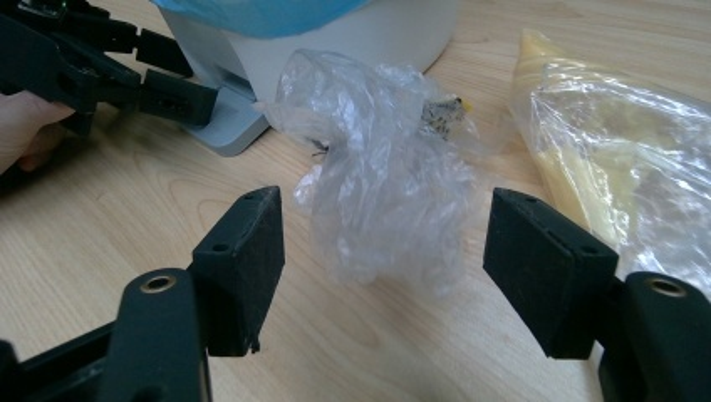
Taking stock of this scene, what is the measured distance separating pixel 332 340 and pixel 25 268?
0.563ft

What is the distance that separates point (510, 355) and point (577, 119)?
10.8 centimetres

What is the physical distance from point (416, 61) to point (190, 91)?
0.14 meters

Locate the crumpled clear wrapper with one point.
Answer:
[381,168]

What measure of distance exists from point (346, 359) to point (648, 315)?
0.11 m

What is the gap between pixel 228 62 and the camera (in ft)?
0.72

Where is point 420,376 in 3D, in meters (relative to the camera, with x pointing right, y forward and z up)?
(0.024, 0.136, -0.066)

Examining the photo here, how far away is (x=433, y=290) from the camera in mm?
156

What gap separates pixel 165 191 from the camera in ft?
0.70

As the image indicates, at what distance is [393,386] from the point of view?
0.14 metres

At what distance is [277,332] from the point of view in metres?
0.15

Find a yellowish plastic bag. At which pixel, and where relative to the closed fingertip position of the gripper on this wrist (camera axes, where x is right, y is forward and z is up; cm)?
[612,151], offset (10.3, 4.4, 2.8)

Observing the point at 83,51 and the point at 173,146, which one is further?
the point at 173,146

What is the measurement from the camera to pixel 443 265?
15.9 cm

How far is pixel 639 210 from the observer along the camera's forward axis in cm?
15.4

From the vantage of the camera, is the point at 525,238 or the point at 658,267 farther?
the point at 658,267

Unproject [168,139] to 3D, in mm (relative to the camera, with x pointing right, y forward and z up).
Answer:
(-125, 243, 41)

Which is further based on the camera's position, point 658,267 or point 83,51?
point 83,51

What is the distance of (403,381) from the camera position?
13.5cm
